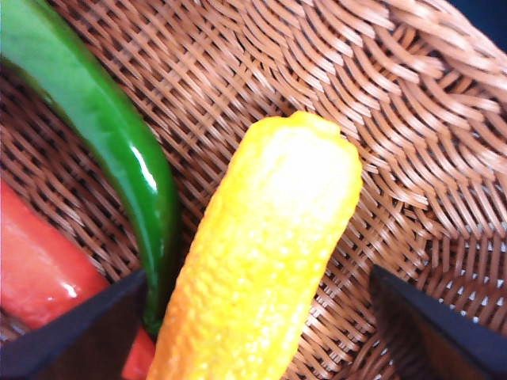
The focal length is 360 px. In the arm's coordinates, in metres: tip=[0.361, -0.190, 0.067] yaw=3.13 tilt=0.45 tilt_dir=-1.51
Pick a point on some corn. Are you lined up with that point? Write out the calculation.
Corn: at (261, 261)
Spot straight below the gripper: (262, 276)
Error right in the image ≈ 0.000 m
Error up in the image ≈ 0.006 m
Image right, in the arm's axes = (cos(yaw), sin(yaw)) = (cos(3.13), sin(3.13)) = (-1.000, 0.012)
Image up, in the arm's axes = (-sin(yaw), cos(yaw)) = (-0.012, -1.000)
Move = error right · image right + error up · image up = 0.000 · (-1.000, 0.012) + 0.006 · (-0.012, -1.000) = (0.000, -0.006) m
Target = tip + move = (0.361, -0.190) + (0.000, -0.006) = (0.361, -0.196) m
Length of the move = √(0.000² + (-0.006)²) = 0.006 m
Lined up (within 0.02 m)? 0.006 < 0.02, so yes
